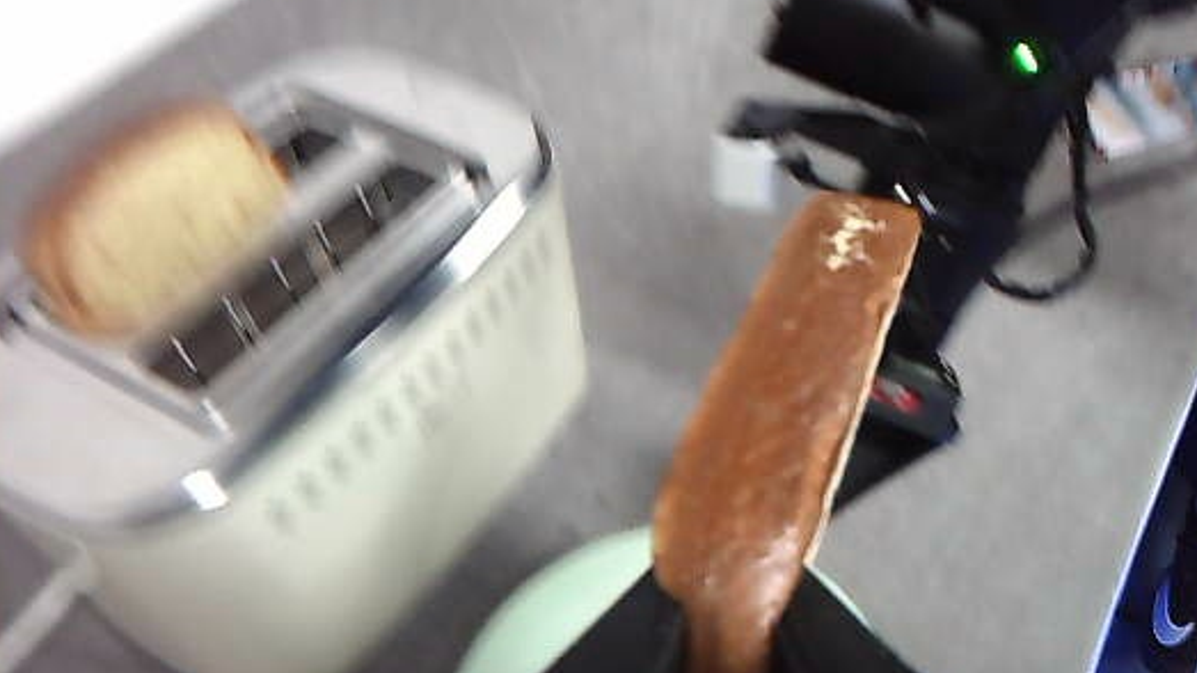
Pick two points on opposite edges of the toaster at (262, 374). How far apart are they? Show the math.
Real span ≈ 24.6 cm
Opposite edges: (83, 557), (523, 110)
Span in pixels = √((523 - 83)² + (557 - 110)²) = 627 px
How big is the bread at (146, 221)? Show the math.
Real span ≈ 10.1 cm
Opposite edges: (51, 312), (247, 126)
Span in pixels = √((247 - 51)² + (312 - 126)²) = 270 px
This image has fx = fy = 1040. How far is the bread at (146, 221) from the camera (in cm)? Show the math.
Distance from the camera = focal length × real span / span in pixels = 1040 × 10.1 / 270 = 38.9 cm
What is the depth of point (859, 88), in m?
0.357
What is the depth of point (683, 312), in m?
0.632
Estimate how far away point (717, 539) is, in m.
0.104
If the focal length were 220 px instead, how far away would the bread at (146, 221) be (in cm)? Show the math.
Distance from the camera = focal length × real span / span in pixels = 220 × 10.1 / 270 = 8.2 cm
